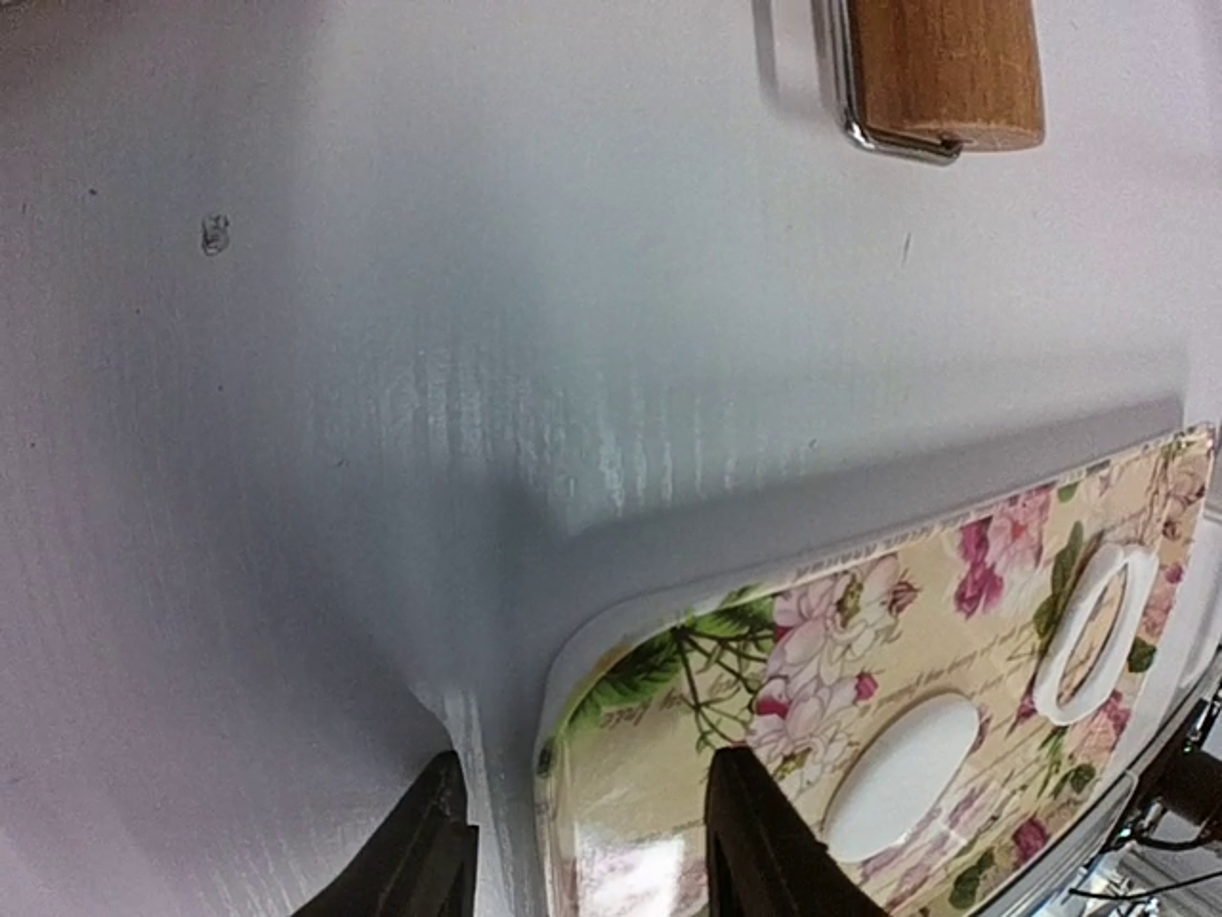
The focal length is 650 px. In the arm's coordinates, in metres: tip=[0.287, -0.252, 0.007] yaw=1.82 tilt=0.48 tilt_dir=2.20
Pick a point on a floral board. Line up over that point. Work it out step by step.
Floral board: pixel (791, 667)
Spot straight below the gripper: (579, 749)
Error right in the picture: about 0.044 m
Error up in the picture: about 0.003 m
Picture right, in the arm's axes = (cos(yaw), sin(yaw)) = (cos(1.82), sin(1.82)) = (-0.247, 0.969)
Picture up, in the arm's axes = (-sin(yaw), cos(yaw)) = (-0.969, -0.247)
Move = error right * picture right + error up * picture up = 0.044 * (-0.247, 0.969) + 0.003 * (-0.969, -0.247) = (-0.014, 0.042) m
Target = tip + move = (0.287, -0.252) + (-0.014, 0.042) = (0.273, -0.210) m
Distance to move = sqrt((-0.014)^2 + 0.042^2) = 0.044 m
Lined up already (within 0.02 m)? 0.044 >= 0.02, so no
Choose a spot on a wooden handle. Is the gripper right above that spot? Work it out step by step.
Wooden handle: pixel (948, 67)
Spot straight below the gripper: (579, 749)
Error right in the picture: about 0.048 m
Error up in the picture: about 0.107 m
Picture right, in the arm's axes = (cos(yaw), sin(yaw)) = (cos(1.82), sin(1.82)) = (-0.247, 0.969)
Picture up, in the arm's axes = (-sin(yaw), cos(yaw)) = (-0.969, -0.247)
Move = error right * picture right + error up * picture up = 0.048 * (-0.247, 0.969) + 0.107 * (-0.969, -0.247) = (-0.116, 0.020) m
Target = tip + move = (0.287, -0.252) + (-0.116, 0.020) = (0.171, -0.232) m
Distance to move = sqrt((-0.116)^2 + 0.020^2) = 0.118 m
Lined up (within 0.02 m)? 0.118 >= 0.02, so no
